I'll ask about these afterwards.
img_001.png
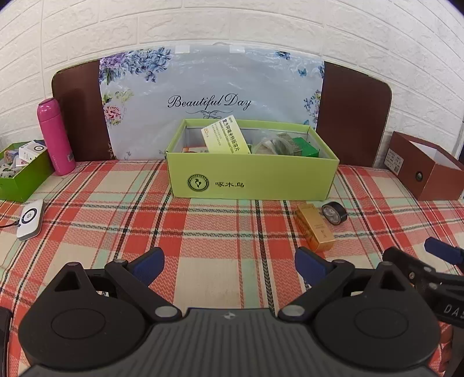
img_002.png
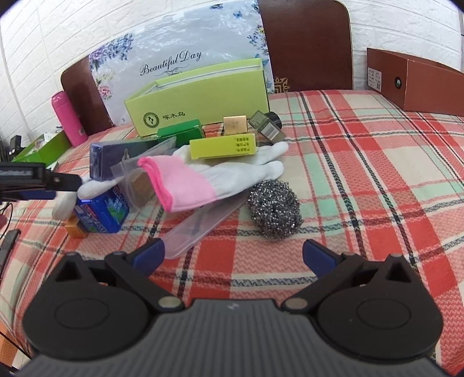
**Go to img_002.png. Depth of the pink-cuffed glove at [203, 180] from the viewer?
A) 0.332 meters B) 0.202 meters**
B)

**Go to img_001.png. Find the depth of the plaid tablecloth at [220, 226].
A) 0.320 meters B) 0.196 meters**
A)

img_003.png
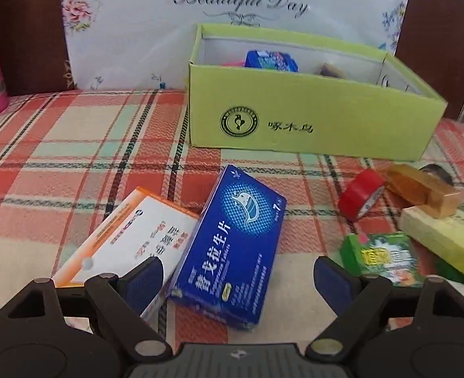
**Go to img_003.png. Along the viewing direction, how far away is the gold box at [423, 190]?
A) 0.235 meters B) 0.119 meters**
A)

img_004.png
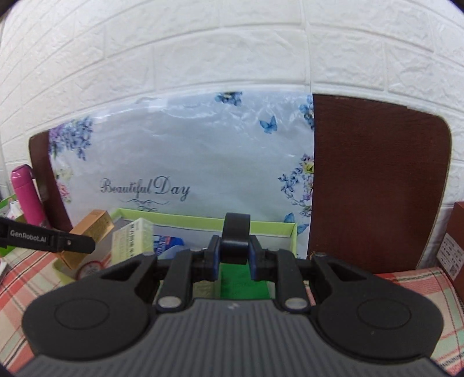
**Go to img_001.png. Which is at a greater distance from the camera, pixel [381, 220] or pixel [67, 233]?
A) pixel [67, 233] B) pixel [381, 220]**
B)

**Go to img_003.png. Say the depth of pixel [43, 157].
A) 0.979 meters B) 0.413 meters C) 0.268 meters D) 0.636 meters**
C)

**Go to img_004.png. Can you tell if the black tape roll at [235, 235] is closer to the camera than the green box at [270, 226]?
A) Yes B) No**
A)

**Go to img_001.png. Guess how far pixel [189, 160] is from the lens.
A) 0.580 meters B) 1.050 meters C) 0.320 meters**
C)

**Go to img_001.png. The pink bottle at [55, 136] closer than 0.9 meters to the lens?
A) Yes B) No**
A)

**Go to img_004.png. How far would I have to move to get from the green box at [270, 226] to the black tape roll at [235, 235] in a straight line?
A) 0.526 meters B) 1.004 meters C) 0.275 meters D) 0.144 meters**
D)

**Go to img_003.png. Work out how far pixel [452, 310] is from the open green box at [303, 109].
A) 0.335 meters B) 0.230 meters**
B)

